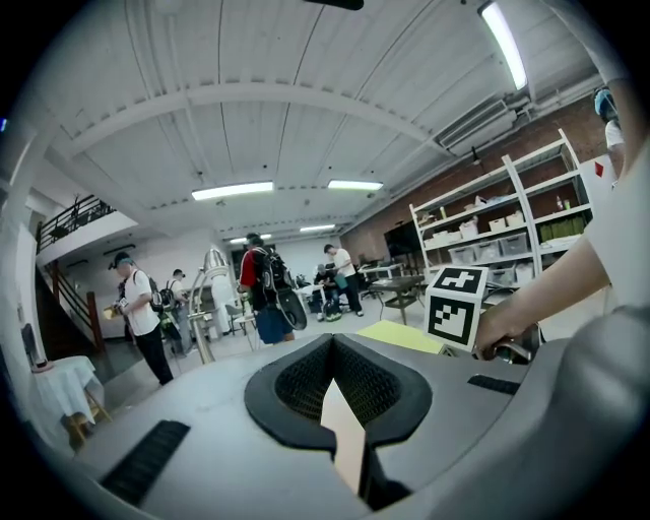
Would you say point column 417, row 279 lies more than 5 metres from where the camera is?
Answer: no
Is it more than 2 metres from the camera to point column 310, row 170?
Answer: yes
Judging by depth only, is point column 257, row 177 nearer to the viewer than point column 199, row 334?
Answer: no
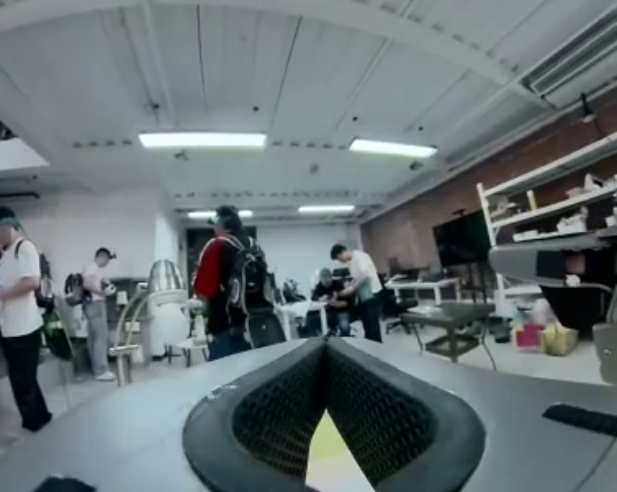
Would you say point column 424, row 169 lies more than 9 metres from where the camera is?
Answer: no
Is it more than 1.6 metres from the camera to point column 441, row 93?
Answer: yes
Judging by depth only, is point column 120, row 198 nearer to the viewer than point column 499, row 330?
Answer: no
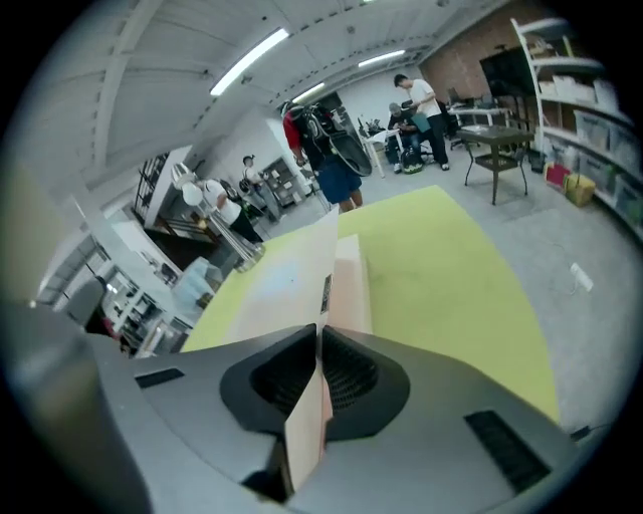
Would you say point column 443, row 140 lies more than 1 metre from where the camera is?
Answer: yes
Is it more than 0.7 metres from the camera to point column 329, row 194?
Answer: yes
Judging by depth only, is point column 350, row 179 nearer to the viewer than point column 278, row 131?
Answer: yes
